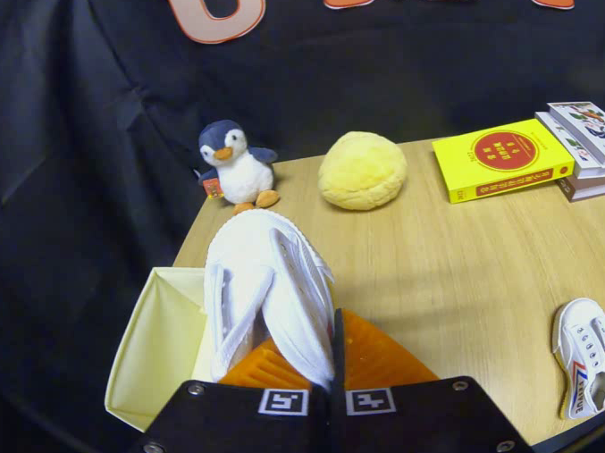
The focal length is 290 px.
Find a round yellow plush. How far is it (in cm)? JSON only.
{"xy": [362, 170], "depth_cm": 48.1}
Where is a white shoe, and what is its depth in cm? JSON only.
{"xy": [268, 288], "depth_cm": 11.9}
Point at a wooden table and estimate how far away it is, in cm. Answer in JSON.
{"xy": [460, 270], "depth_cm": 39.3}
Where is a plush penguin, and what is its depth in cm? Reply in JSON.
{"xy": [237, 167], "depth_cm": 56.9}
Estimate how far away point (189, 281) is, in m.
0.309
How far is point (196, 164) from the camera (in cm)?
95.8
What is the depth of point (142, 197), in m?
0.851
